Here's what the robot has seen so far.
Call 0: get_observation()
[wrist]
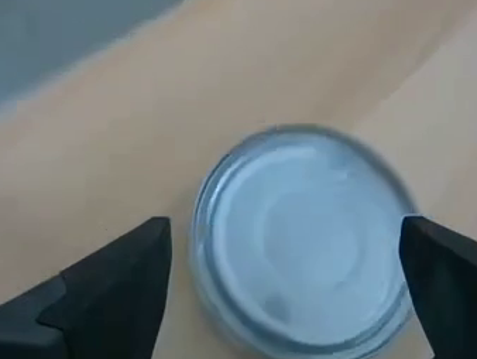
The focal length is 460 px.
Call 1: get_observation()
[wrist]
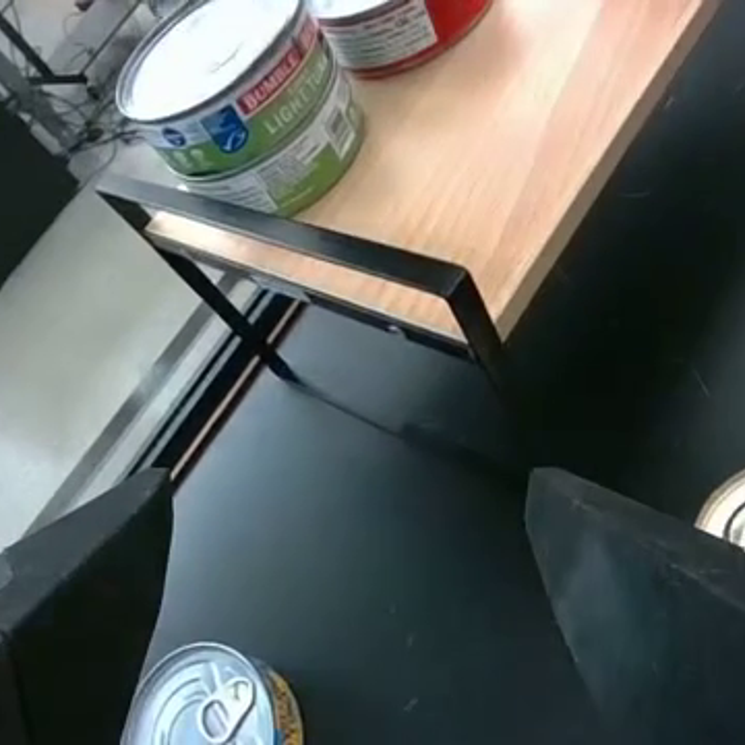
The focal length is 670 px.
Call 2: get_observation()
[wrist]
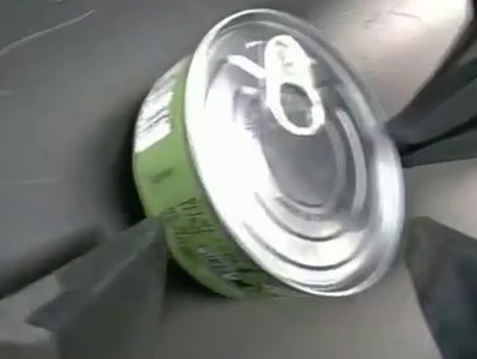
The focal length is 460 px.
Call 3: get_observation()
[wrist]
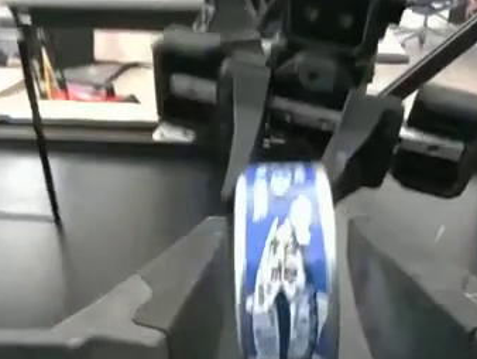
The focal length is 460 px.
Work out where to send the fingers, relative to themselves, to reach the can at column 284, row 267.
0.1 centimeters to the left, 0.6 centimeters down, 0.5 centimeters back
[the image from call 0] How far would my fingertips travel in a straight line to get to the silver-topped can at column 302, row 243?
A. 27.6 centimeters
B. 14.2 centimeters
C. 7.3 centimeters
C
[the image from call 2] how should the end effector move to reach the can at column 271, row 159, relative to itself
0.3 centimeters to the left, 1.0 centimeters up, 2.5 centimeters forward
